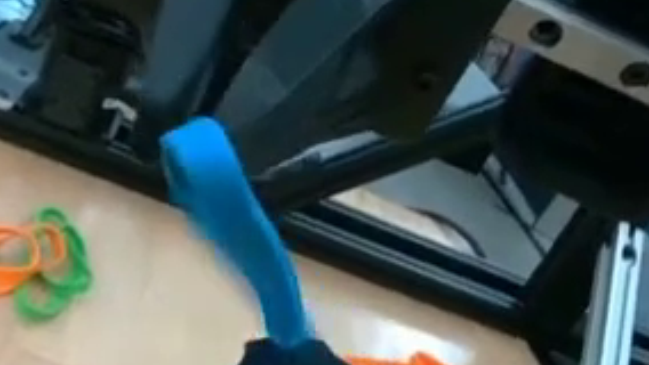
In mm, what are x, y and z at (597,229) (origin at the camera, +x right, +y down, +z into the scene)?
(177, 32, 519)

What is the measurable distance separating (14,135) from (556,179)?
366 millimetres

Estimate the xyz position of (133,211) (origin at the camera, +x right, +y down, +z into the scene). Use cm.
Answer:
(-11.8, 1.7, 44.6)

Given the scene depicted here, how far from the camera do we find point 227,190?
9.1cm

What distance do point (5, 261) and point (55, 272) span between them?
0.03 metres

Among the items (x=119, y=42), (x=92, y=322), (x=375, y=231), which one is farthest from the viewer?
(x=375, y=231)

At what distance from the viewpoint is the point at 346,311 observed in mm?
458

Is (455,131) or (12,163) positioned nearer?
(12,163)

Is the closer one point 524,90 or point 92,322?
point 524,90

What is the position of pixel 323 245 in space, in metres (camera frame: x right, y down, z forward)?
(-0.002, 0.043, 0.503)

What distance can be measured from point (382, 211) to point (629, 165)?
466 mm

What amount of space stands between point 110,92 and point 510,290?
1.060 ft

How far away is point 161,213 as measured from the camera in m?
0.46

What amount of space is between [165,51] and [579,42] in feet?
0.31

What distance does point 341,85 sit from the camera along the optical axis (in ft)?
0.43

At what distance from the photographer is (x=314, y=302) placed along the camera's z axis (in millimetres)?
451

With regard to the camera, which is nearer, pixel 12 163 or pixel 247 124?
pixel 247 124

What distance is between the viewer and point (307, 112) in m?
0.12

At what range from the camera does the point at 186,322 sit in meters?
0.37

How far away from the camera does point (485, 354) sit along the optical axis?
0.50 meters

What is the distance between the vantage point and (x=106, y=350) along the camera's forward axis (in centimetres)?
31.8

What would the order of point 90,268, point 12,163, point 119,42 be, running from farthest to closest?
point 119,42
point 12,163
point 90,268

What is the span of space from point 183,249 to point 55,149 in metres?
0.11
